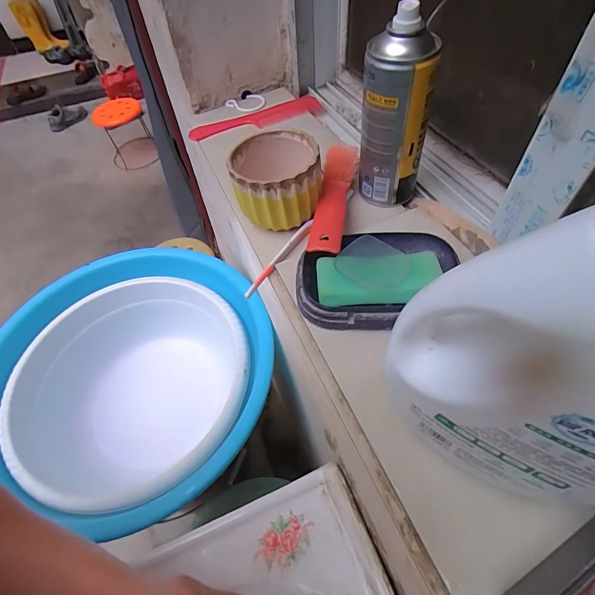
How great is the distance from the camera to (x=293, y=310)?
0.352m

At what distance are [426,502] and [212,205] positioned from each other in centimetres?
110.6

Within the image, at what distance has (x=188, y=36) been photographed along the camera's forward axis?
50.1 cm

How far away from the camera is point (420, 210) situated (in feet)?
1.302

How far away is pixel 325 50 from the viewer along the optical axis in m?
0.580

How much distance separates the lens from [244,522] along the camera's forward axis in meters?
0.421

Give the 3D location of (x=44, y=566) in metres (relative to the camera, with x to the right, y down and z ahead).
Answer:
(-0.186, 0.197, 0.272)

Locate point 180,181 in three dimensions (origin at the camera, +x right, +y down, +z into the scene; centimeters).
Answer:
(-45.4, -45.1, 136.6)

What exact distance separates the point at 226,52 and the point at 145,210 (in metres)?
1.341

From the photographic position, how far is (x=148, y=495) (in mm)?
489

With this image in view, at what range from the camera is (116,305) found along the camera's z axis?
721mm

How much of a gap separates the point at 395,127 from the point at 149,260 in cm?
54.5

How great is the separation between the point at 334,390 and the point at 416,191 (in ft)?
0.864

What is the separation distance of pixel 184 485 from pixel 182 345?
350mm

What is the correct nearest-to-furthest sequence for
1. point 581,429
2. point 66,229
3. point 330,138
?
point 581,429 < point 330,138 < point 66,229

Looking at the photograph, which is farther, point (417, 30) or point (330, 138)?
point (330, 138)

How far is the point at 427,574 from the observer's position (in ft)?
0.768

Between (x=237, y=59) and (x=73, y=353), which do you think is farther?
(x=73, y=353)

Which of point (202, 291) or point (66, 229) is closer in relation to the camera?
point (202, 291)

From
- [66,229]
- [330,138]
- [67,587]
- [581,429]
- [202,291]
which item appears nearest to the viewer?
[581,429]

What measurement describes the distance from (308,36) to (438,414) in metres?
0.593

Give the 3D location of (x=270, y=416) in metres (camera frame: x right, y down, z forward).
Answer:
(-0.095, 0.410, 1.267)

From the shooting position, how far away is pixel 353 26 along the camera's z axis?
0.520 meters
